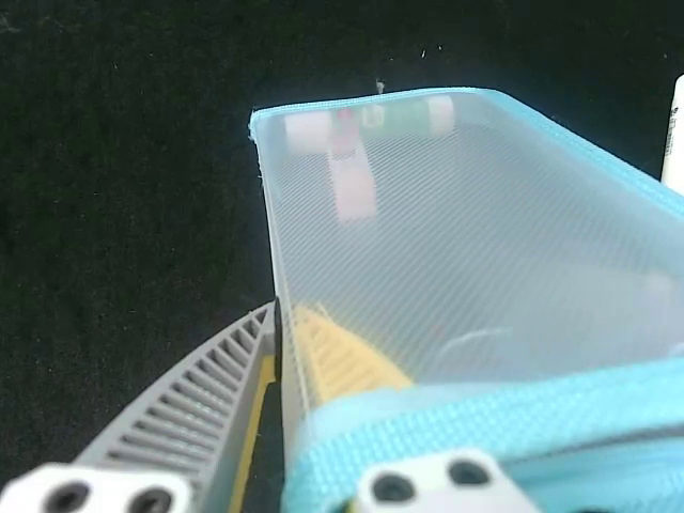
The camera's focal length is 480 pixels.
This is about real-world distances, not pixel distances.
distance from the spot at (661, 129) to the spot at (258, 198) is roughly 19.7 cm
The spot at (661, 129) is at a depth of 23.5 cm.
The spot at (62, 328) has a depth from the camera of 22.9 cm.
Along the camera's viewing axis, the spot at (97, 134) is 22.6 cm out.
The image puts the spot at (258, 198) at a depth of 23.0 cm.
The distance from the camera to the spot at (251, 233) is 23.0 cm.
